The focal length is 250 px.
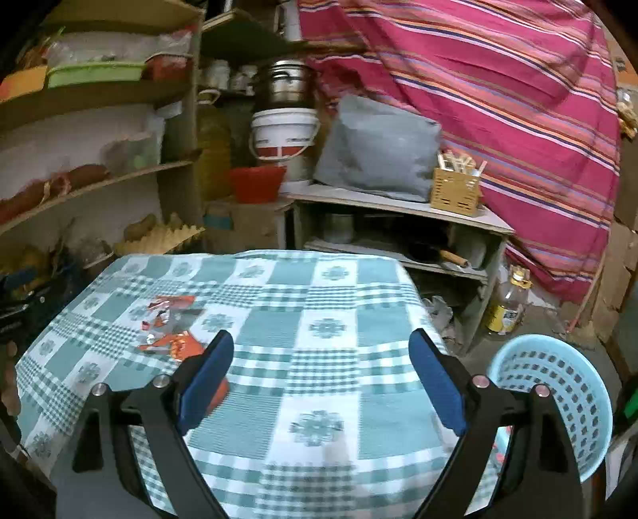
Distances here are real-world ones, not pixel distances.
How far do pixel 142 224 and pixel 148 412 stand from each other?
3.148 ft

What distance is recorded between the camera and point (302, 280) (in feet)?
1.46

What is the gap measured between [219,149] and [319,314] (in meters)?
0.89

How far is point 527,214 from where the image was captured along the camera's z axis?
817 mm

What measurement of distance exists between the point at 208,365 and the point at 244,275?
0.39 metres

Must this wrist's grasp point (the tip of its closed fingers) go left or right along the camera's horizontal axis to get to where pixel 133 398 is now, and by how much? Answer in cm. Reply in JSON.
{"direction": "left", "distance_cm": 6.2}

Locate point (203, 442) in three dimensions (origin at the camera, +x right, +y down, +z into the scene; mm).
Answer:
(-111, 171, 167)

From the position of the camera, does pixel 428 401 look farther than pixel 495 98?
No

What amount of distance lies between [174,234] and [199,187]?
199mm

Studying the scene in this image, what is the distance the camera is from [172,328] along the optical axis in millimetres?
288

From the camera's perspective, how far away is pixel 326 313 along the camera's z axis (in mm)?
359

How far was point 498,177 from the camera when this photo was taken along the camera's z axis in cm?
81.4

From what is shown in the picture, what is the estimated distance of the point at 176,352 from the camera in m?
0.24

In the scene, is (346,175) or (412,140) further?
(346,175)

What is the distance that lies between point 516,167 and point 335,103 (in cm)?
90.0

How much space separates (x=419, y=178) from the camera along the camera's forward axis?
2.406 feet

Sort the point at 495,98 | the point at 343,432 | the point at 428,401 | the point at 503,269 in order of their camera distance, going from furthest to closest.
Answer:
the point at 503,269, the point at 495,98, the point at 428,401, the point at 343,432

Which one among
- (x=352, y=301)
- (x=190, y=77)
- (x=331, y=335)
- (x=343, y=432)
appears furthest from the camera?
(x=190, y=77)

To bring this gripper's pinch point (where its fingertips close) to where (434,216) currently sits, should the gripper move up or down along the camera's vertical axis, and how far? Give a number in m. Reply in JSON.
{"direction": "up", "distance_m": 0.174}

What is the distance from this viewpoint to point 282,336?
31.2 centimetres

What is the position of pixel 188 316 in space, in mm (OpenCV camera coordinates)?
(-204, 85, 337)

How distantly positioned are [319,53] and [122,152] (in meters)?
1.02

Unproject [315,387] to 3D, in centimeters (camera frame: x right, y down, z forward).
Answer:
(-0.5, 13.4, 24.0)

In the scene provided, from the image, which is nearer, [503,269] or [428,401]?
[428,401]

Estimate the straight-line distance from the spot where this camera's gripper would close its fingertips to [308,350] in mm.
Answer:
178

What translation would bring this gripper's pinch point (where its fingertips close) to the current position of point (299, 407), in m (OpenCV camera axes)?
(-0.022, 0.109, 0.087)

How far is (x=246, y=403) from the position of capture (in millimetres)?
216
